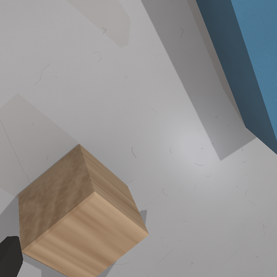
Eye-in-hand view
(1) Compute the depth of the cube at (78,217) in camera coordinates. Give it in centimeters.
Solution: 15.2 centimeters
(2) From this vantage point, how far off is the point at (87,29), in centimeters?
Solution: 15.4 centimeters
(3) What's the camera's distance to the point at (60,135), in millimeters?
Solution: 176 millimeters
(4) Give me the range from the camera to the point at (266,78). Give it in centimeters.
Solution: 15.0 centimeters
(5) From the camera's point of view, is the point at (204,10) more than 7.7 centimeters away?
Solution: Yes
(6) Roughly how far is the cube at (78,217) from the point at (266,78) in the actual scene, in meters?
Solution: 0.100 meters
